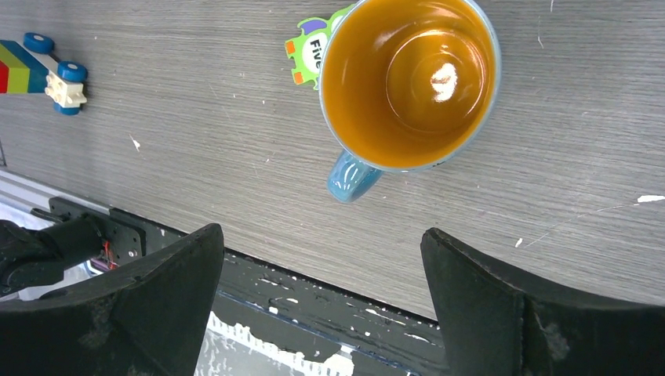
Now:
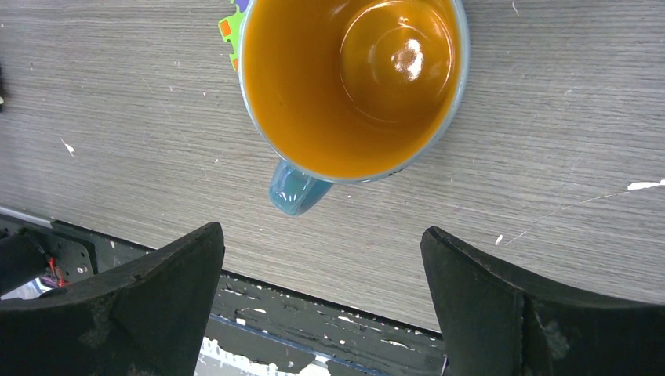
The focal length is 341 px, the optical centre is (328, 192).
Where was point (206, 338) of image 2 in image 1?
[238, 326]
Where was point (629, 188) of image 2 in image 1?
[639, 200]
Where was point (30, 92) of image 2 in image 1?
[109, 94]
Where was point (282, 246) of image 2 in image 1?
[319, 240]
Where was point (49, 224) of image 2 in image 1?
[107, 211]
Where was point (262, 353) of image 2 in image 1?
[290, 341]
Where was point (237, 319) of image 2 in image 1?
[270, 308]
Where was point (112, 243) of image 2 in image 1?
[162, 231]
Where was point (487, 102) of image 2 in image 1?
[513, 119]
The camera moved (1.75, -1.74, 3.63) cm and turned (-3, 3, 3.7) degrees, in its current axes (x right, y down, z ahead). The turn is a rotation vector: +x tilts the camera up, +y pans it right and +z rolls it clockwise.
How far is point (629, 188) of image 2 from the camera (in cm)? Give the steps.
Match in image 1: (639, 200)
Lens distortion: small
Corrected for the turn = (639, 200) rotated by (3, -3, -3.7) degrees = (608, 164)
Disparity in y = 164 - 188 = -24 px
Pixels from centre = 164 - 192 = -28 px
Depth = (focal length * move down - pixels from centre * move ahead) / disparity = (341 * (-1.74) - (-28) * 3.63) / (-24) = (-593.34 - (-101.64)) / (-24) = -491.7 / (-24) = 20.5 cm
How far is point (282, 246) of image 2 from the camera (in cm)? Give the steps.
Match in image 1: (319, 240)
Lens distortion: small
Corrected for the turn = (319, 240) rotated by (3, -3, -3.7) degrees = (304, 223)
Disparity in y = 223 - 246 = -23 px
Pixels from centre = 223 - 192 = 31 px
Depth = (focal length * move down - pixels from centre * move ahead) / disparity = (341 * (-1.74) - 31 * 3.63) / (-23) = (-593.34 - 112.53) / (-23) = -705.87 / (-23) = 30.7 cm
